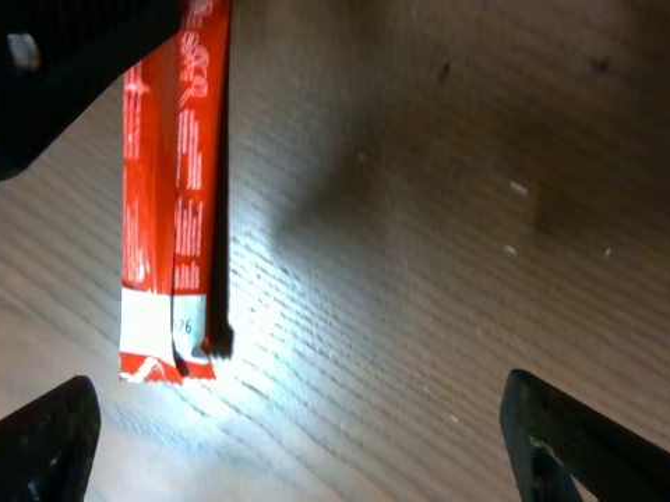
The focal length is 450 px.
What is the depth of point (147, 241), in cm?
14.2
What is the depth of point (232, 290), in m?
0.151
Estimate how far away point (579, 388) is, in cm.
13.4
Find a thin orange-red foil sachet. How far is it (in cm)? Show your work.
Pixel: (176, 85)
Edges: (162, 381), (177, 34)
Span in the image = sqrt((177 - 162)**2 + (381 - 34)**2) = 347 px
Real span ~ 11.1 cm
Distance = focal length * real span / span in the image = 450 * 11.1 / 347 = 14.4 cm
